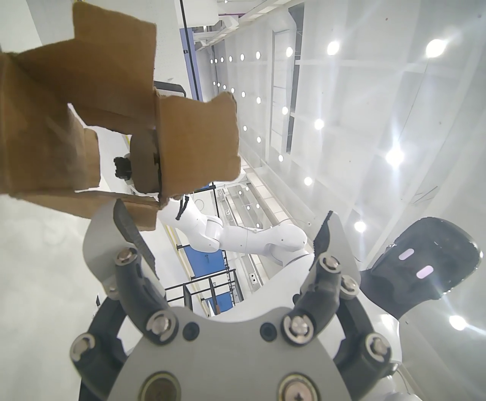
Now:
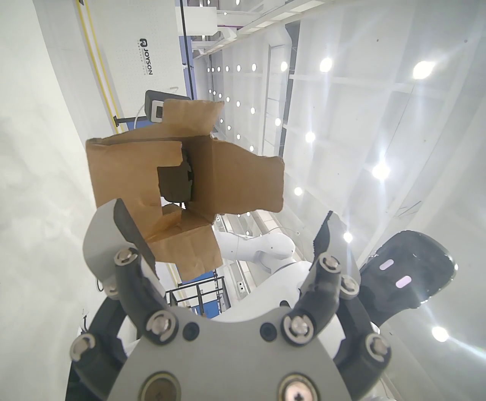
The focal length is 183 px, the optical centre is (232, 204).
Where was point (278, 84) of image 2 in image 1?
[284, 71]
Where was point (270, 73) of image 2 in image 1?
[275, 60]
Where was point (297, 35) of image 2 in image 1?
[301, 18]
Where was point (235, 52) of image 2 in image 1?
[238, 41]
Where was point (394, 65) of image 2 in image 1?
[405, 44]
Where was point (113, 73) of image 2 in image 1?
hidden
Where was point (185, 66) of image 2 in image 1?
[187, 57]
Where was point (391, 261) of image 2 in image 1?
[411, 250]
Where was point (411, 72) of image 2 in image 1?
[424, 51]
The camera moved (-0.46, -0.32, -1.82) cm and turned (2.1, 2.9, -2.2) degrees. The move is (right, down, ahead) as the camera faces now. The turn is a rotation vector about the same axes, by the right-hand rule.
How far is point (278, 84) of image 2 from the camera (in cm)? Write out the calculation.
In image 1: (284, 71)
Lens distortion: small
With the camera's turn undone = (284, 71) rotated by (-2.1, -2.9, 2.2) degrees = (278, 84)
Parallax in x = 278 - 278 = 0 px, too small to triangulate
Estimated depth ~ 514.1 cm
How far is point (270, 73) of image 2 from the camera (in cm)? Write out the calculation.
In image 1: (275, 60)
Lens distortion: too large to triangulate
Estimated depth ~ 525.5 cm
